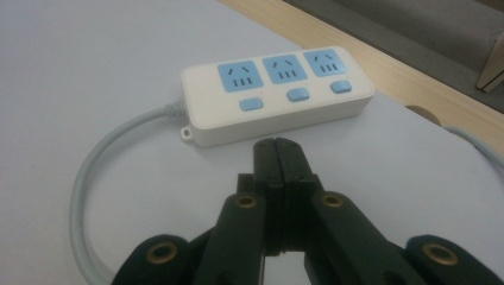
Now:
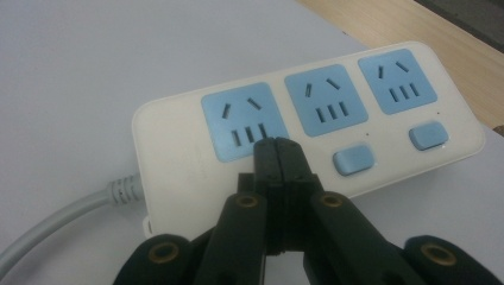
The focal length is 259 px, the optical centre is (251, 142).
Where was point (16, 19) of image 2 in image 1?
[110, 37]
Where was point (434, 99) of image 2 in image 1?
[346, 71]
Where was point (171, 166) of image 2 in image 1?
[201, 93]
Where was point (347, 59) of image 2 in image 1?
[297, 52]
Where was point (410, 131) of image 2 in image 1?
[331, 84]
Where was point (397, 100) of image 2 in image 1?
[324, 71]
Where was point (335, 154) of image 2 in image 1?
[288, 92]
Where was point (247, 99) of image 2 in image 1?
[242, 67]
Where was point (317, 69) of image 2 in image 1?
[280, 56]
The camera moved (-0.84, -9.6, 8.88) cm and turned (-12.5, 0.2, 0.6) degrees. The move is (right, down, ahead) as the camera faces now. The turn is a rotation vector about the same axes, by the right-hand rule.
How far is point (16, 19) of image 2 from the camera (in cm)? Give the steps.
Same point in image 1: (110, 37)
Lens distortion: small
Corrected for the turn = (110, 37) rotated by (12.5, -0.2, -0.6) degrees = (90, -35)
Parallax in x = 90 − 16 = 74 px
Pixels from centre = 90 − 251 = -161 px
Depth = (focal length × move right − pixels from centre × move ahead) ÷ parallax = (259 × (-0.84) − (-161) × 8.88) ÷ 74 = (-217.56 − (-1429.68)) ÷ 74 = 1212.12 ÷ 74 = 16.4 cm
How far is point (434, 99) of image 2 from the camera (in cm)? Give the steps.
Same point in image 1: (346, 71)
Lens distortion: small
Corrected for the turn = (346, 71) rotated by (12.5, -0.2, -0.6) degrees = (352, 4)
Parallax in y = 4 − 99 = -95 px
Pixels from centre = 4 − 142 = -138 px
Depth = (focal length × move down − pixels from centre × move ahead) ÷ parallax = (259 × (-9.6) − (-138) × 8.88) ÷ (-95) = (-2486.4 − (-1225.44)) ÷ (-95) = -1260.96 ÷ (-95) = 13.3 cm
